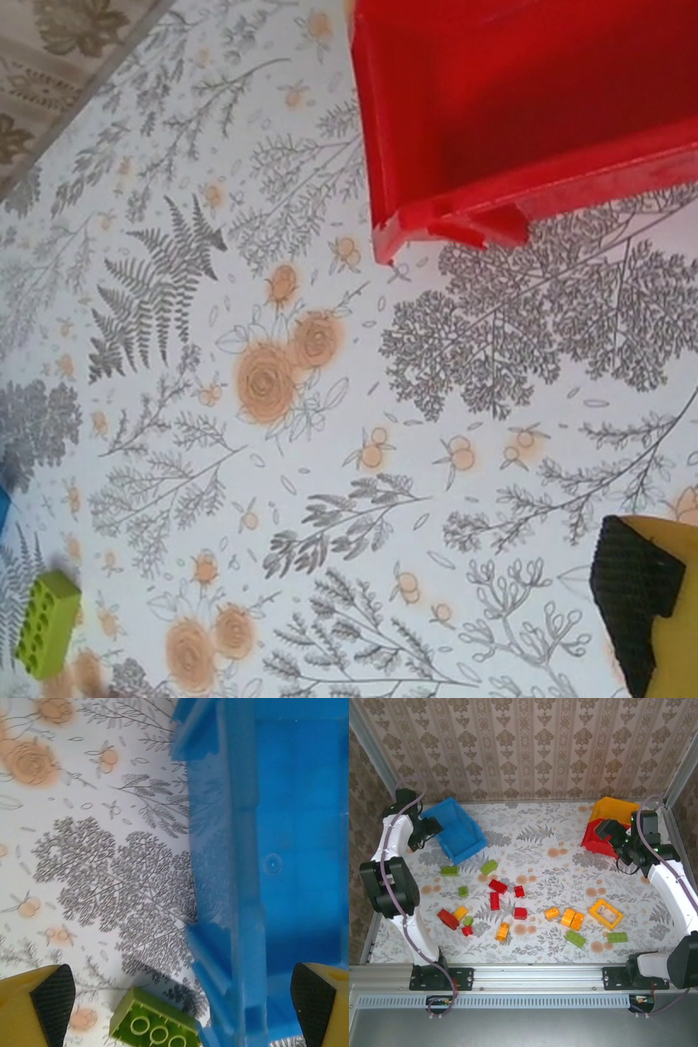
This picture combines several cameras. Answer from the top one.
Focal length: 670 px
From the fingertips, the distance to the red container seen at 581,41 comes to 27.1 centimeters.
The green brick seen at 47,619 sits 43.8 centimeters from the gripper's fingertips.
